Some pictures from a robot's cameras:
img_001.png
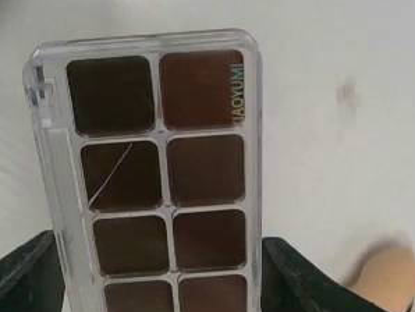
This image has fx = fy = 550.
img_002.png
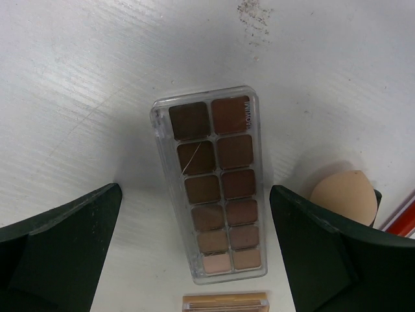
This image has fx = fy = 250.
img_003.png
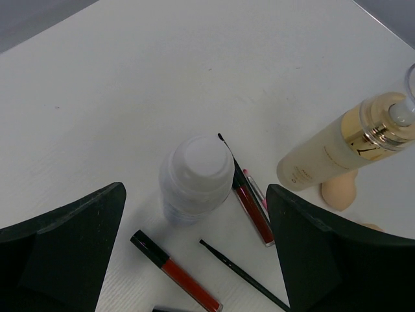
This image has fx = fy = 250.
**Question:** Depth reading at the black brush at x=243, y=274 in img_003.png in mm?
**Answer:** around 239 millimetres

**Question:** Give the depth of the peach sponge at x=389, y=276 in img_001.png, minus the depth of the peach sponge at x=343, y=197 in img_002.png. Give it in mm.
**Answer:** 175 millimetres

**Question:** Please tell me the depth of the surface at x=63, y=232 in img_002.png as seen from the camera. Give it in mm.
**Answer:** around 89 millimetres

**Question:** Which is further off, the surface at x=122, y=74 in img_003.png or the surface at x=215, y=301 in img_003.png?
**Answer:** the surface at x=122, y=74 in img_003.png

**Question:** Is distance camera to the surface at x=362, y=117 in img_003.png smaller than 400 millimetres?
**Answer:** yes

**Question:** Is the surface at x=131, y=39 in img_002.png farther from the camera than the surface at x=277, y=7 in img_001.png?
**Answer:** no

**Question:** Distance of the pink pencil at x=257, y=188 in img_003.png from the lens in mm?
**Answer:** around 270 millimetres

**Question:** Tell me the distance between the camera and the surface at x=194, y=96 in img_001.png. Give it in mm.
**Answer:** around 131 millimetres

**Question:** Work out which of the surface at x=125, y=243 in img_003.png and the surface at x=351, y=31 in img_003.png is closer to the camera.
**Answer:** the surface at x=125, y=243 in img_003.png

